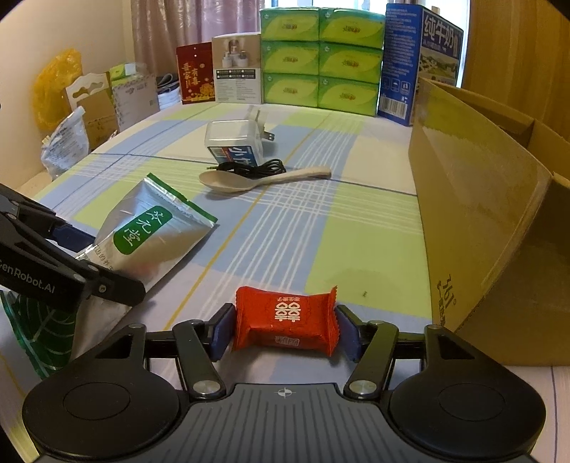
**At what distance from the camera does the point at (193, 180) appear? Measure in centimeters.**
The camera is 30.8 centimeters from the point at (193, 180).

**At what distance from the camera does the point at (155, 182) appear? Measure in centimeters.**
The camera is 21.5 centimeters from the point at (155, 182).

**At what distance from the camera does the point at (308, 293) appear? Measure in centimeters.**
The camera is 18.4 centimeters from the point at (308, 293).

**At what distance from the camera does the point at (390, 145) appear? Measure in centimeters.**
The camera is 39.2 centimeters from the point at (390, 145).

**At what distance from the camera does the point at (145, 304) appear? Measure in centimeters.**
The camera is 17.2 centimeters from the point at (145, 304).

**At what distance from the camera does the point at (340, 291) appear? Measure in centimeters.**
The camera is 18.5 centimeters from the point at (340, 291).

